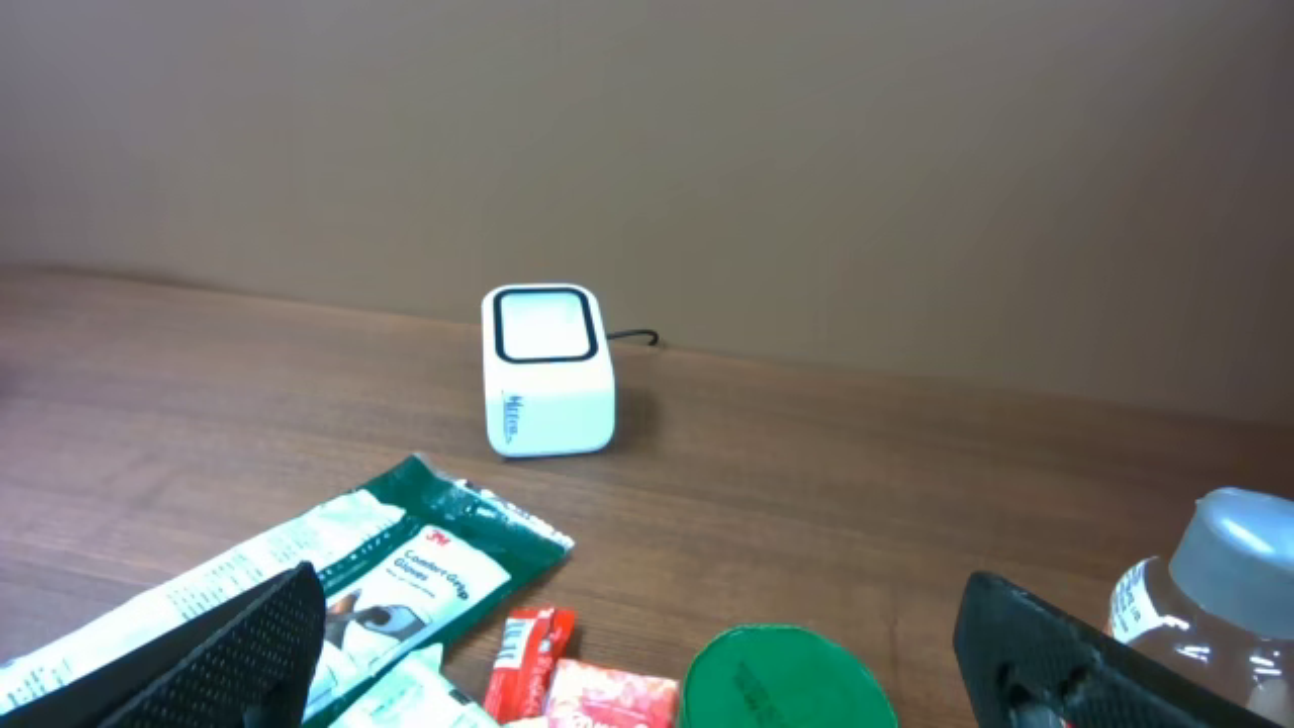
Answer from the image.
- If an object sitting exactly at the photo's centre swapped places with the green package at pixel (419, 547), which way would the green package move, right or left?
- right
- Is the claim 'the green package is not on the left side of the photo' correct?
- no
